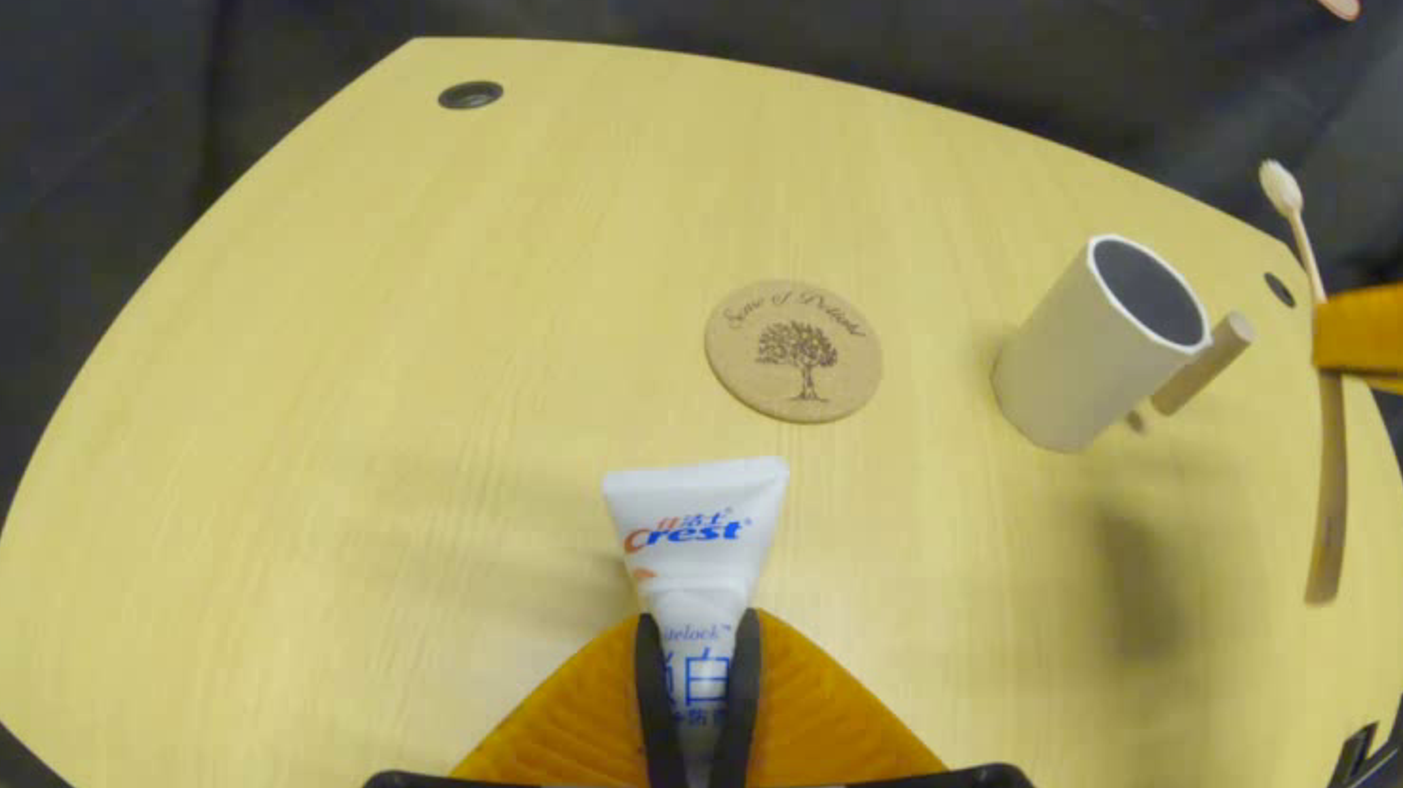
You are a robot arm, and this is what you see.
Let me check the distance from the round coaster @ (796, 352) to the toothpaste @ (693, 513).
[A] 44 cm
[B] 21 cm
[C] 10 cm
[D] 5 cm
B
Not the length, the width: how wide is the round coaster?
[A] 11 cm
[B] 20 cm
A
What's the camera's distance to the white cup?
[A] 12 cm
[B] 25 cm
B
